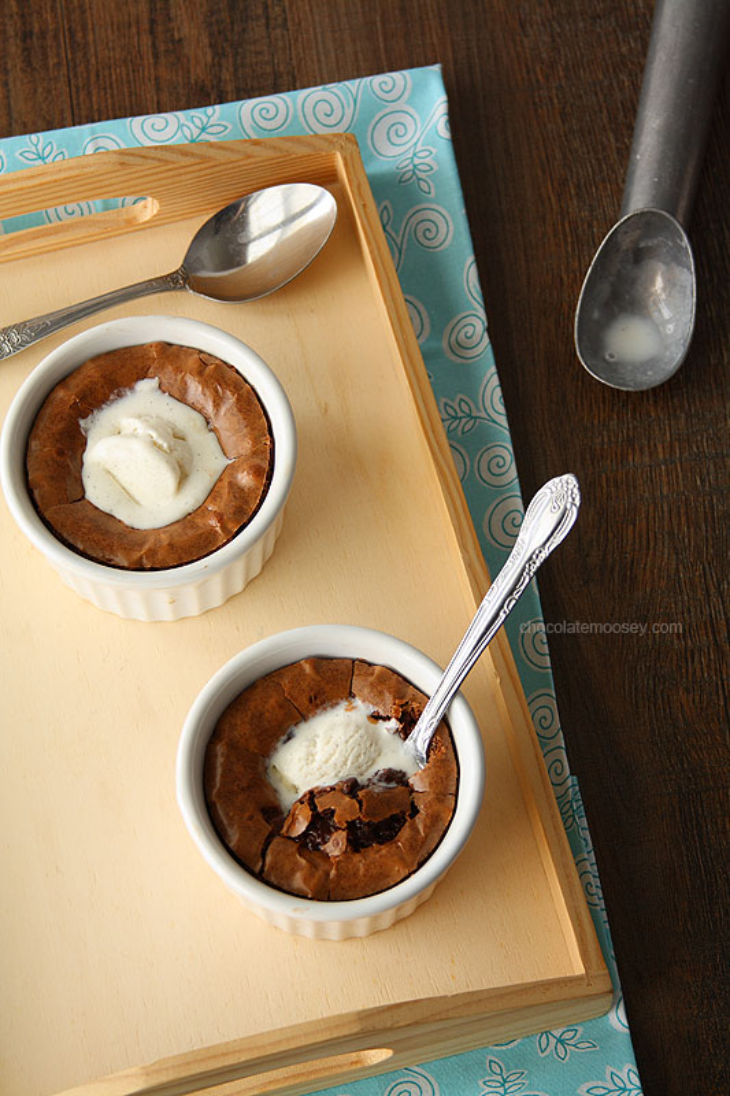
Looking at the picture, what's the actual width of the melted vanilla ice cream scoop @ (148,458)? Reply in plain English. Around 44 mm across.
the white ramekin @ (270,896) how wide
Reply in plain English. I'd say 91 mm.
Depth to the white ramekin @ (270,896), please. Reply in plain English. I'd say 471 mm.
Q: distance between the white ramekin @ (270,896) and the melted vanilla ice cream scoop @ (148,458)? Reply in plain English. That's roughly 144 mm.
